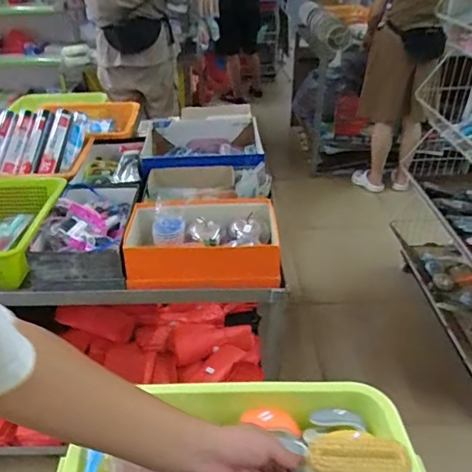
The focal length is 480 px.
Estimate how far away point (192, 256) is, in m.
1.018
